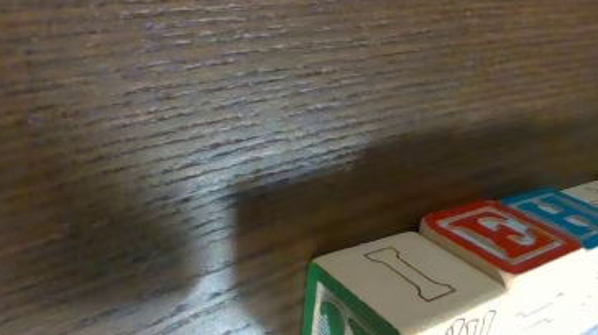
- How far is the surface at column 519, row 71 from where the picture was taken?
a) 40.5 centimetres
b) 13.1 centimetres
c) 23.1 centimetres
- b)
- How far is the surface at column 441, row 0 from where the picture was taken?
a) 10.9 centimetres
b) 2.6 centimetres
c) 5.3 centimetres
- a)
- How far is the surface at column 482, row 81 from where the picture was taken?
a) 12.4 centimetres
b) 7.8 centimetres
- a)
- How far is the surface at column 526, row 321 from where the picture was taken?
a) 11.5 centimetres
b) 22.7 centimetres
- a)
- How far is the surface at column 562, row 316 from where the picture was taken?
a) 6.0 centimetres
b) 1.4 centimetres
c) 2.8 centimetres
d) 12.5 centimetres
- d)
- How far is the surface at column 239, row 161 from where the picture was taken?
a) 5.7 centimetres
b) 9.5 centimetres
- b)
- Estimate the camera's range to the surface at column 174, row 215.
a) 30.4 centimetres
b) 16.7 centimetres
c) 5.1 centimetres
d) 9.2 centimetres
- d)
